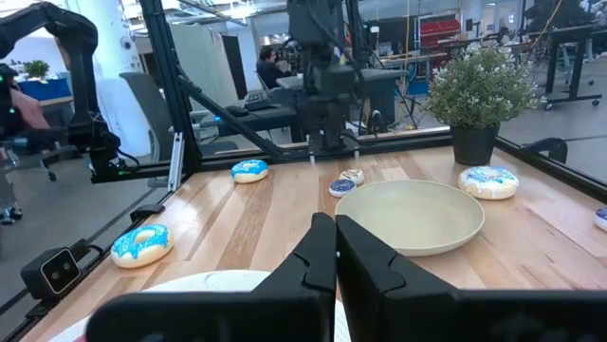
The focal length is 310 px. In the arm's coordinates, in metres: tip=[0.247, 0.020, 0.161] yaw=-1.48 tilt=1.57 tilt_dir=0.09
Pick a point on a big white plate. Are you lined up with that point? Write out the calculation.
Big white plate: pixel (420, 214)
Spot straight below the gripper: below the image
Error right in the image ≈ 0.150 m
Error up in the image ≈ 0.308 m
Image right, in the arm's axes = (cos(yaw), sin(yaw)) = (cos(-1.48), sin(-1.48)) = (0.091, -0.996)
Image up, in the arm's axes = (-sin(yaw), cos(yaw)) = (0.996, 0.091)
Move = error right × image right + error up × image up = 0.150 × (0.091, -0.996) + 0.308 × (0.996, 0.091) = (0.320, -0.121) m
Goal = tip + move = (0.247, 0.020) + (0.320, -0.121) = (0.567, -0.101) m
Distance to move = √(0.320² + (-0.121)²) = 0.342 m
Lined up (within 0.02 m)? 0.342 ≥ 0.02, so no
